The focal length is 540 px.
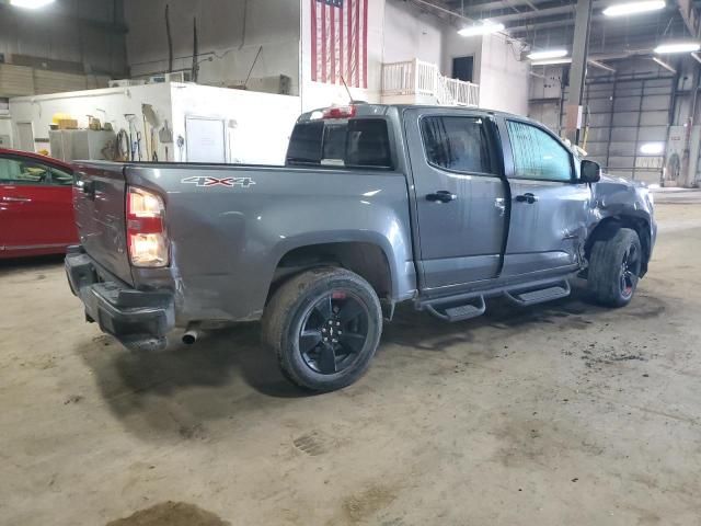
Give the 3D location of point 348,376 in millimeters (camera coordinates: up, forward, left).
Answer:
(-717, 3383, 10)

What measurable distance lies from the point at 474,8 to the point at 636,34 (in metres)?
8.03

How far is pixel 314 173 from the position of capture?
10.0 feet

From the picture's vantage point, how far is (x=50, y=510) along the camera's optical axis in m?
2.23

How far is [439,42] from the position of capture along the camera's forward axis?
874 inches

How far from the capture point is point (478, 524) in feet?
7.09

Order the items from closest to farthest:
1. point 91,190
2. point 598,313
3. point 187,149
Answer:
point 91,190, point 598,313, point 187,149

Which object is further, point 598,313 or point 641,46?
point 641,46

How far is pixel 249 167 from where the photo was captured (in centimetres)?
295

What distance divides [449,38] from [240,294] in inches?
877

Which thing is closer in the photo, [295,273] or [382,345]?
[295,273]

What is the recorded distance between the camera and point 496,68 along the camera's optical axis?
2370 centimetres

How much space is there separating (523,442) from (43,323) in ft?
13.0

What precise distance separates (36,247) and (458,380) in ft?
17.7

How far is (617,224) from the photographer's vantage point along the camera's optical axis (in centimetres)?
511

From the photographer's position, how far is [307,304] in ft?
10.2

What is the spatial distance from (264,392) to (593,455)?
6.16 feet

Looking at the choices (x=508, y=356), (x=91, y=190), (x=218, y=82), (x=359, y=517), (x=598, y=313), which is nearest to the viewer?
(x=359, y=517)

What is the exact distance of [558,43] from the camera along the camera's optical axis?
23.8m

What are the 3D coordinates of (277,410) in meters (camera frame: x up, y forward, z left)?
(-0.86, 3.11, 0.42)

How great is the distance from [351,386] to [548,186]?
2290 mm

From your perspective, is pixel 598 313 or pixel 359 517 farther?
pixel 598 313

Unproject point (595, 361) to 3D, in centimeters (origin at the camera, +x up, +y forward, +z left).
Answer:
(-71, 390, -178)
